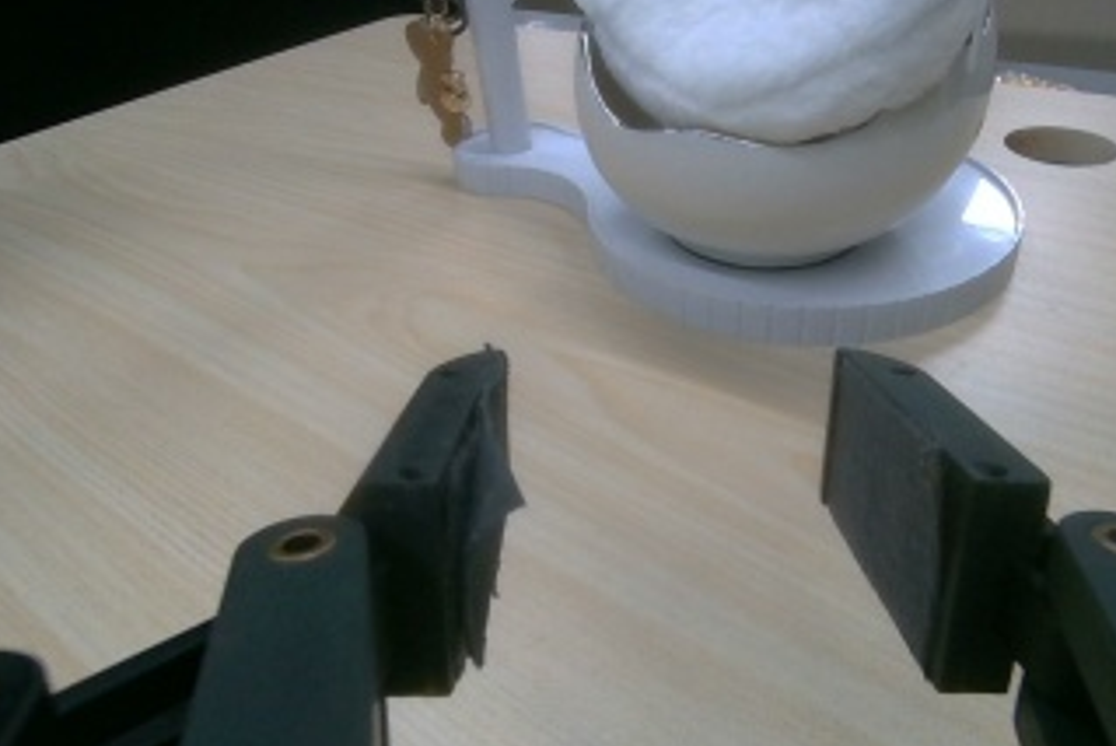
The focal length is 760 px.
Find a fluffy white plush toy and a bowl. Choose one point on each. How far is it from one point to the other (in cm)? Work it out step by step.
Fluffy white plush toy: at (774, 36), depth ≈ 19.8 cm
Bowl: at (757, 204), depth ≈ 22.3 cm
Difference in the image plane ≈ 3.9 cm
Depth difference = 22.3 - 19.8 = 2.5 cm
Total distance = √(difference in the image plane² + depth difference²) = √(3.9² + 2.5²) = 4.6 cm
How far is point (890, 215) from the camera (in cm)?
23.2
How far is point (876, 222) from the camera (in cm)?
23.3
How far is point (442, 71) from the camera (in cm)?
34.9
